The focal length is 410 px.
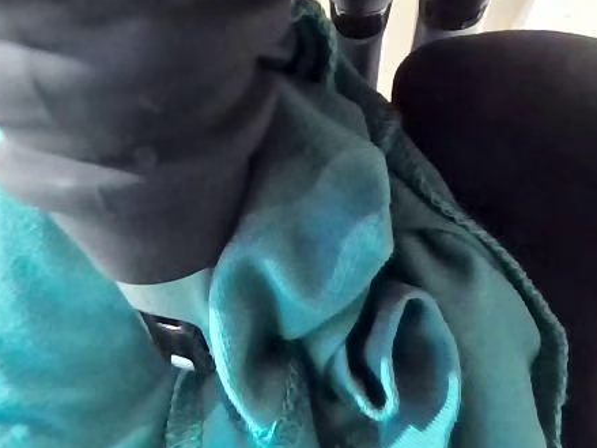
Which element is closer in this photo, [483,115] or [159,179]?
[159,179]

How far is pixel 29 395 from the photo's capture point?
7.9 centimetres

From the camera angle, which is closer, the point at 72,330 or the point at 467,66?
the point at 72,330

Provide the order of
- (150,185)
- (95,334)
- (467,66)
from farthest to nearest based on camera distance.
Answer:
(467,66), (95,334), (150,185)

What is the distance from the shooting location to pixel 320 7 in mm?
59

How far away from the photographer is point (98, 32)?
0.142ft

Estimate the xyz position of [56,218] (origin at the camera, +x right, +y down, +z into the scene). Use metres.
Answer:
(-0.036, -0.001, 0.061)

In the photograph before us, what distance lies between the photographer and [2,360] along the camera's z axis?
77mm

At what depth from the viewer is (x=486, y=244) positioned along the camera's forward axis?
77mm

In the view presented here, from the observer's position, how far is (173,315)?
0.074m

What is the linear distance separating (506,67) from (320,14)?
0.234ft

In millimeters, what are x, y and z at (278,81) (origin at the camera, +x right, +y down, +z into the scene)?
(-3, -21, 60)

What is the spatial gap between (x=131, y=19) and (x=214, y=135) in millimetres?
21

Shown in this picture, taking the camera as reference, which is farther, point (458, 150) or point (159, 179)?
point (458, 150)

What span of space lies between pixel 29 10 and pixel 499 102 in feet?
0.351

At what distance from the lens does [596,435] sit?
92 mm

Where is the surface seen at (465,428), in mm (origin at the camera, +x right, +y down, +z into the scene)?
(27, 33, 69)

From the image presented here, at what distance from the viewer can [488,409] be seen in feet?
0.225

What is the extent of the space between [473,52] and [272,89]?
2.70 inches

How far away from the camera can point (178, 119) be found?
0.056 meters

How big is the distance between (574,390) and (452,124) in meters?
0.067

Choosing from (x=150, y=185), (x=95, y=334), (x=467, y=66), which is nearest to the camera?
(x=150, y=185)
